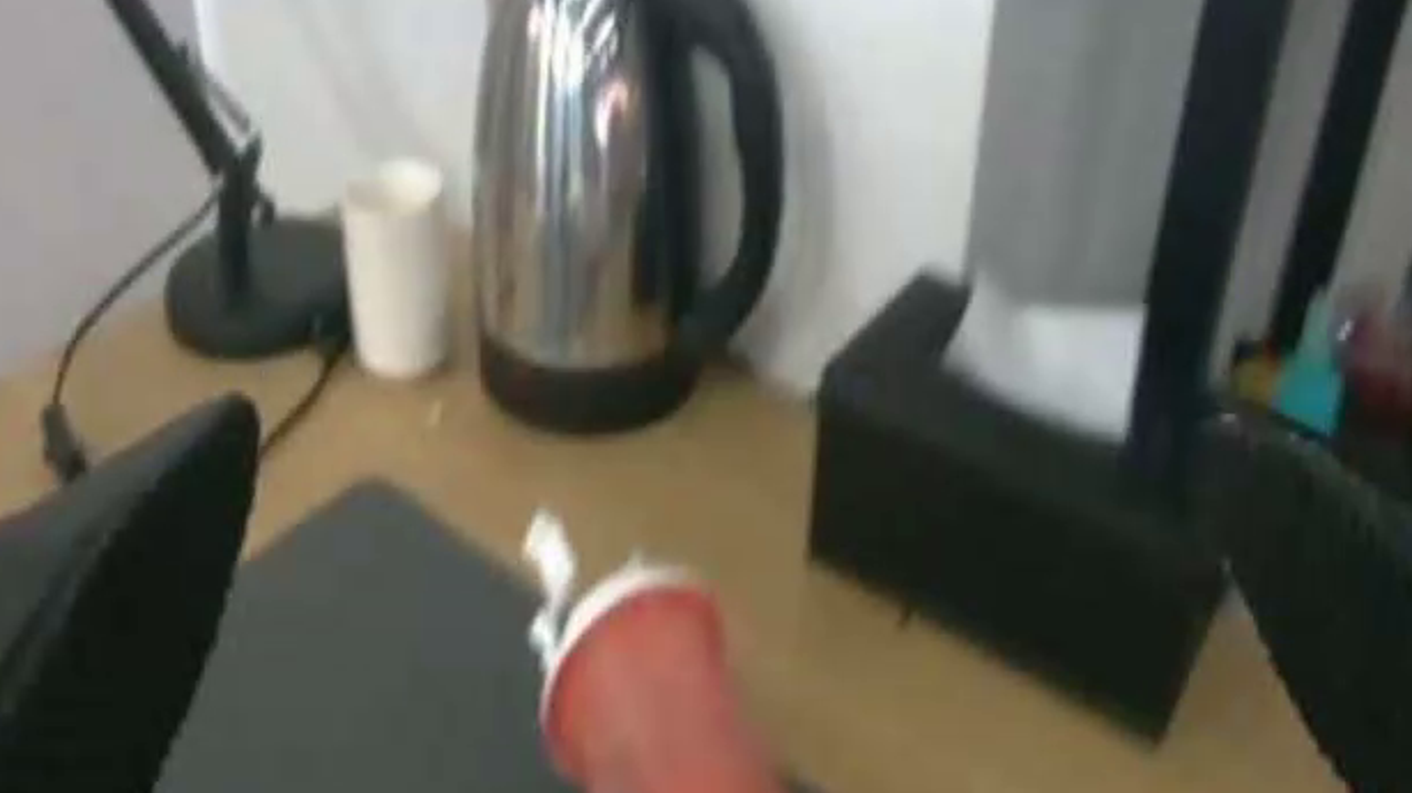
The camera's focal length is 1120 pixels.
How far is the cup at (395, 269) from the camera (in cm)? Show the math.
Actual size: about 6.6 cm
Edge pixels: (348, 273), (447, 265)
Apparent size = sqrt((447 - 348)^2 + (273 - 265)^2) = 99 px
Depth = focal length * actual size / apparent size = 1120 * 6.6 / 99 = 74.7 cm
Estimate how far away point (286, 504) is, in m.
0.668
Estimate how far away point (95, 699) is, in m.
0.090
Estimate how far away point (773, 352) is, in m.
0.781
